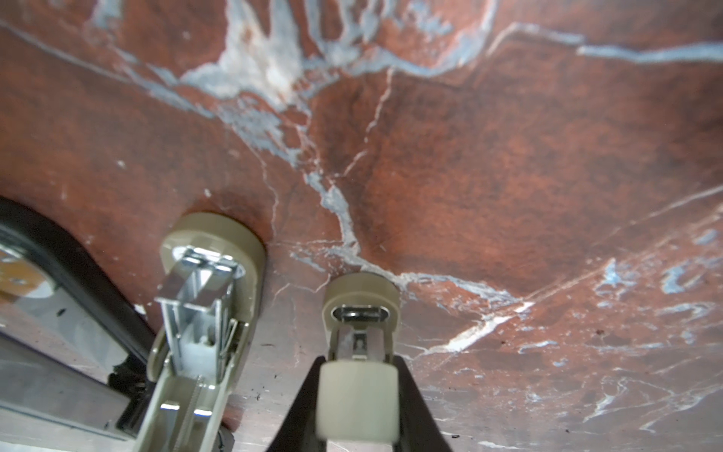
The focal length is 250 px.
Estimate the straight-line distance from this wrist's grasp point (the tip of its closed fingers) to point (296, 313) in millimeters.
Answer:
32

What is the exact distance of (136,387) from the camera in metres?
0.131

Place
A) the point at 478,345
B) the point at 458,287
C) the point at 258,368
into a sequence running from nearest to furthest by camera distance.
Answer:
the point at 458,287
the point at 478,345
the point at 258,368

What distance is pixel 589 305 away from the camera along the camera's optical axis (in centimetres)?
9.2

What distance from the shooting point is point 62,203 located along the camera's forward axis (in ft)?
0.238

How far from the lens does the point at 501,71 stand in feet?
0.155

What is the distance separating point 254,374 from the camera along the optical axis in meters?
0.150

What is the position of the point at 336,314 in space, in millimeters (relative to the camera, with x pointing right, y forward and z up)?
(-8, 87, -29)

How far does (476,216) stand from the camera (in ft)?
0.225

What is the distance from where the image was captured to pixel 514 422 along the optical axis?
7.48 inches

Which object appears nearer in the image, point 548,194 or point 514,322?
point 548,194

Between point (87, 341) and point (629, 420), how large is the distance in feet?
1.038

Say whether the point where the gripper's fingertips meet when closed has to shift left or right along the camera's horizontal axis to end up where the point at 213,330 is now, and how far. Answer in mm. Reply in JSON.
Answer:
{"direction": "left", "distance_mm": 45}

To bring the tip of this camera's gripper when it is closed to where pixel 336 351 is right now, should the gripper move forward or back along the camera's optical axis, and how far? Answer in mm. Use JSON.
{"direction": "back", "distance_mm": 19}

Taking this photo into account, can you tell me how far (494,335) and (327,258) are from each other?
0.264 feet

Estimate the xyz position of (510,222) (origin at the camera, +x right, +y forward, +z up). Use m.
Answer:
(0.041, 0.070, 0.001)

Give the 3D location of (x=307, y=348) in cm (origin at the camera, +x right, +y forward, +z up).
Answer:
(-2.6, 12.4, -5.6)

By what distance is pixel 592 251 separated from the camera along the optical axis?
0.075 metres

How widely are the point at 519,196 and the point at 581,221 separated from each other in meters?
0.021

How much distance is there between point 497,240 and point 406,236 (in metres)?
0.026

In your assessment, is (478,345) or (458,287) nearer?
(458,287)

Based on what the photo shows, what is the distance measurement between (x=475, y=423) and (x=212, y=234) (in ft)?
0.756

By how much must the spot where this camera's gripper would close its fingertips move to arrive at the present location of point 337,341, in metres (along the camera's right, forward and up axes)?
(-0.006, -0.017, 0.018)

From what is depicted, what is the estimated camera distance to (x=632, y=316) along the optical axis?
9.6 cm

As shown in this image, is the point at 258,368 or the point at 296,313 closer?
the point at 296,313

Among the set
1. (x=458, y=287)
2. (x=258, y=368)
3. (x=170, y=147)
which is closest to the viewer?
(x=170, y=147)

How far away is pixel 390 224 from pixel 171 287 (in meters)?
0.060
